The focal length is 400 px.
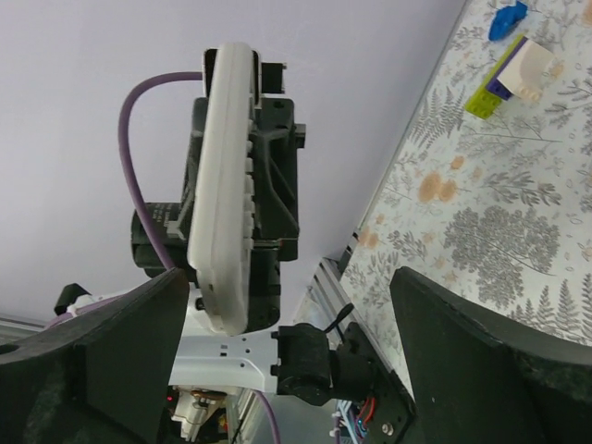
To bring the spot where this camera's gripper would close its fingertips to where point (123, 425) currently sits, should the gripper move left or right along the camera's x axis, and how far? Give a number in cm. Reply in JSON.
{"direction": "left", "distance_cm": 3.8}

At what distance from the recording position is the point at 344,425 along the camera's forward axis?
0.58 m

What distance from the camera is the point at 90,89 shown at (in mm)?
630

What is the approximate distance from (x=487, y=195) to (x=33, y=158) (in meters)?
0.68

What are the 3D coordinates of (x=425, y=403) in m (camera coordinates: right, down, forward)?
(0.037, 0.052, 0.114)

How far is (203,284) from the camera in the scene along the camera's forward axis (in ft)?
0.41

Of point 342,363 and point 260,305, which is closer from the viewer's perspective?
point 260,305

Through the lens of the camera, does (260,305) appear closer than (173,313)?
No

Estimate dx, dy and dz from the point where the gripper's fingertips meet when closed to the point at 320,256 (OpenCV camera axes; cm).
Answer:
(5.3, 5.2, 68.0)

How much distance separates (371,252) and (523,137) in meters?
0.29

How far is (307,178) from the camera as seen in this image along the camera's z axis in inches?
29.93

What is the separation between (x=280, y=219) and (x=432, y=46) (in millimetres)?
643

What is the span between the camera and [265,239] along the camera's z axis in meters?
0.23

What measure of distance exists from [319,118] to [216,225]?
0.63m

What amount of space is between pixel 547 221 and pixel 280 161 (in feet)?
0.93

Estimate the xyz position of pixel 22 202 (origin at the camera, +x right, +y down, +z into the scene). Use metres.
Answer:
(-0.465, -0.034, 0.670)

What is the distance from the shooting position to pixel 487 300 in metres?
0.42

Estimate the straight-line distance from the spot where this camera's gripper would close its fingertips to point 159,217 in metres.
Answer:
0.20

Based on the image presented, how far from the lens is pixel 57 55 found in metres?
0.60

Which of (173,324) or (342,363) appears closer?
(173,324)

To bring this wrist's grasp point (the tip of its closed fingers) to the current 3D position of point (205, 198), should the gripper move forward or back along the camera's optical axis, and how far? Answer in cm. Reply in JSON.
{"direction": "back", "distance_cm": 1.9}

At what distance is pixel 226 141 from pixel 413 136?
554mm

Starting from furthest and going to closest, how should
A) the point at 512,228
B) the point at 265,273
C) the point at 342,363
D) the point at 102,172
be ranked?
the point at 102,172 → the point at 342,363 → the point at 512,228 → the point at 265,273

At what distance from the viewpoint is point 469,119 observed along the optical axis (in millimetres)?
529

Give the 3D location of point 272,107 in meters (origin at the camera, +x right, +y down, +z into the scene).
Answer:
(-0.015, -0.074, 0.261)

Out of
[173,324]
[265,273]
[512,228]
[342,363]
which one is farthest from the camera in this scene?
[342,363]

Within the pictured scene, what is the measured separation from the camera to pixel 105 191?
2.266 ft
